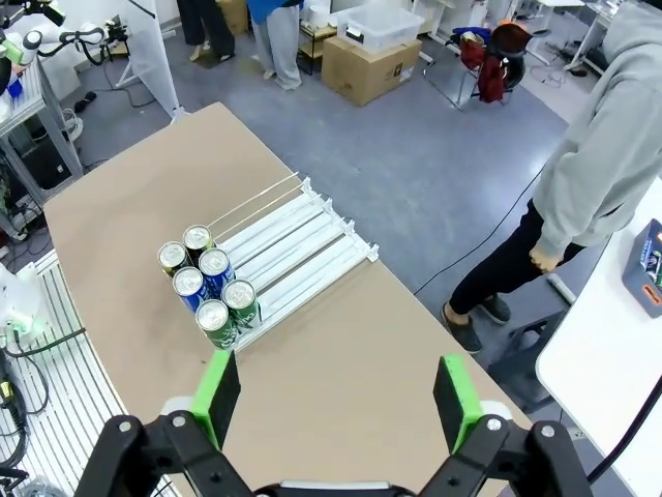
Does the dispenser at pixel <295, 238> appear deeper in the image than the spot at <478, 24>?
nope

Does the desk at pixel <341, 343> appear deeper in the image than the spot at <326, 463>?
yep

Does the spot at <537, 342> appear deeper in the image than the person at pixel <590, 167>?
yep

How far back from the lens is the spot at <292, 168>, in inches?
I'd estimate 80.5 inches.

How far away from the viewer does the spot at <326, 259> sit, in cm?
Approximately 77.2 centimetres.

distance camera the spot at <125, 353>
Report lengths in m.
The camera is 0.646 metres from the spot at <125, 353>.

